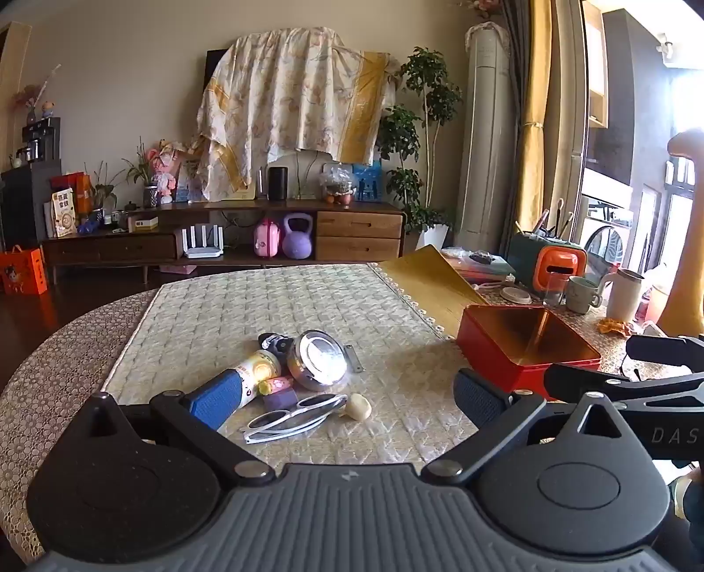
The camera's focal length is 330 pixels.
The distance between the lens and the surface at (354, 320) is 0.57 m.
Along the camera's viewing axis, the surface at (252, 159) is 1.80 m out.
The image puts the surface at (524, 124) at a depth of 1.49 m.
The z-distance from the camera to the surface at (173, 218) is 1.76 m.
Depth-wise, the surface at (332, 11) exceeds the surface at (556, 77) by 0.22 m.
